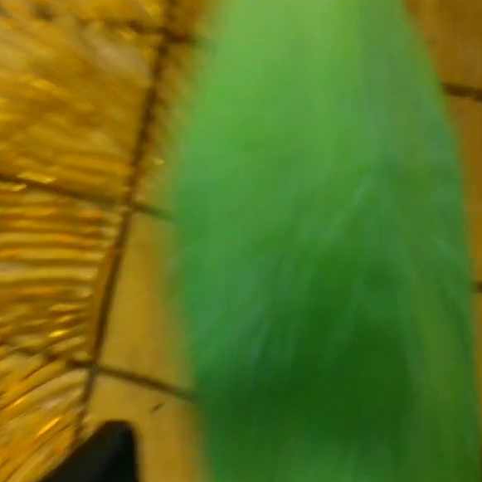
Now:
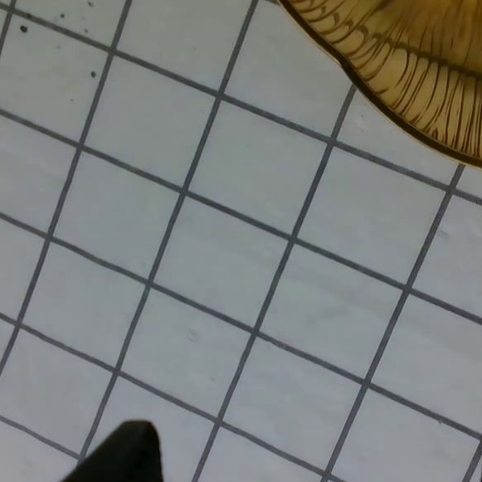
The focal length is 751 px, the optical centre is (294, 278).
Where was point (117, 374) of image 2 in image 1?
out of view
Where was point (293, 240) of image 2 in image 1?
out of view
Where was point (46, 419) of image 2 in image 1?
out of view
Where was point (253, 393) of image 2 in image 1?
out of view
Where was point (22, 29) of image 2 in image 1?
out of view
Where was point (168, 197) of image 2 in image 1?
out of view
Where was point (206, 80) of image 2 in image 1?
out of view
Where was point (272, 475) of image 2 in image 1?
out of view
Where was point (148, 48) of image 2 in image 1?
out of view
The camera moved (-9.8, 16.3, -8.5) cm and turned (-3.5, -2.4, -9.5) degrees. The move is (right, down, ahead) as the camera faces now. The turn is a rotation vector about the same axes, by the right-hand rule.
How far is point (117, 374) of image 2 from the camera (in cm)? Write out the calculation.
Same point in image 1: out of view, so can't triangulate
Estimated depth ≈ 31.4 cm
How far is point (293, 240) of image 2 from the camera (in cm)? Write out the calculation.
Same point in image 1: out of view, so can't triangulate
Estimated depth ≈ 29.5 cm
